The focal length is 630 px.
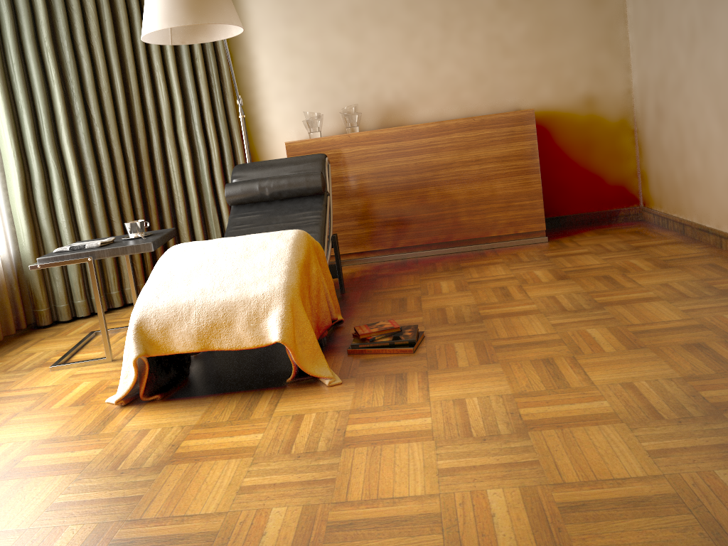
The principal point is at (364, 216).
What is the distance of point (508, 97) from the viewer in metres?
4.54

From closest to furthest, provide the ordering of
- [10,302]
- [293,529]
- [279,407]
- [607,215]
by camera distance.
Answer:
[293,529] → [279,407] → [10,302] → [607,215]

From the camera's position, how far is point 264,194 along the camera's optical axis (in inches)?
139

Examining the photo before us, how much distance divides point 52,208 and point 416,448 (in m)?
2.93

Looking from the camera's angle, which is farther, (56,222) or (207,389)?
(56,222)

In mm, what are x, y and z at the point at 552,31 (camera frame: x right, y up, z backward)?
(1336, 1314, -4463)

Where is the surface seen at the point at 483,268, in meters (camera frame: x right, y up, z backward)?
(0.71, -0.31, -3.73)

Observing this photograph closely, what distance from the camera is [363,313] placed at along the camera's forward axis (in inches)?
122

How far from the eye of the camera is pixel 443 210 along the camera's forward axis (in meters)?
4.24

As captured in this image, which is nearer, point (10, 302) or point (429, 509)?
point (429, 509)

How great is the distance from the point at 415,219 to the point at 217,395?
225 cm

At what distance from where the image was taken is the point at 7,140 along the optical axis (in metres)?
3.54

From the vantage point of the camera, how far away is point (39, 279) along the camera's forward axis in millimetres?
3664

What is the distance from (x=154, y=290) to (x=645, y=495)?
1.74 m

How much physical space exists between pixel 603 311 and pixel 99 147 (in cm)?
302

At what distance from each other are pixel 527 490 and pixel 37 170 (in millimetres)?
3263

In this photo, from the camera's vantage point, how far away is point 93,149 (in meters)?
3.90

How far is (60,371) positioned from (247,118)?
2396 mm

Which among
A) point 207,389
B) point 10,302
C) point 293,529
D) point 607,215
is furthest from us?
point 607,215

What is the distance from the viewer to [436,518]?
1.41 m

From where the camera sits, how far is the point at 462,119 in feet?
13.6

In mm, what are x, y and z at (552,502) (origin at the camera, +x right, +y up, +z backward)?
(422, -641, -1409)
